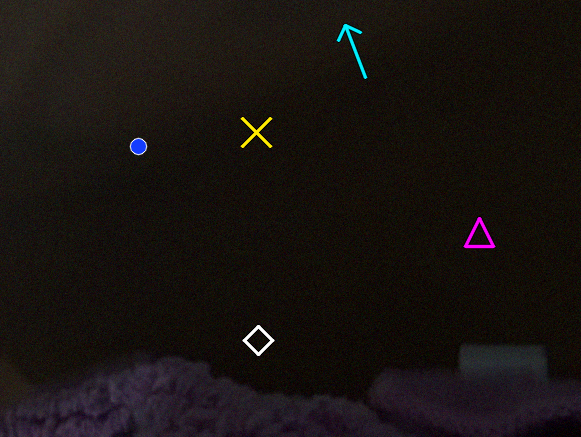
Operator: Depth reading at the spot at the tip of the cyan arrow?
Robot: The depth is 0.241m.
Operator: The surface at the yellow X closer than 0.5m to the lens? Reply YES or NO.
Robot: YES
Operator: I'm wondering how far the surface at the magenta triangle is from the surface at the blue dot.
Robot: I'd say 0.119m.
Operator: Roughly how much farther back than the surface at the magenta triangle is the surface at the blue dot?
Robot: About 0.064m further away.
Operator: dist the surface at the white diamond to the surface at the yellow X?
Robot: Best guess: 0.061m.
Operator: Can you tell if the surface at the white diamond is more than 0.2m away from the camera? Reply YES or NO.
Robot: YES
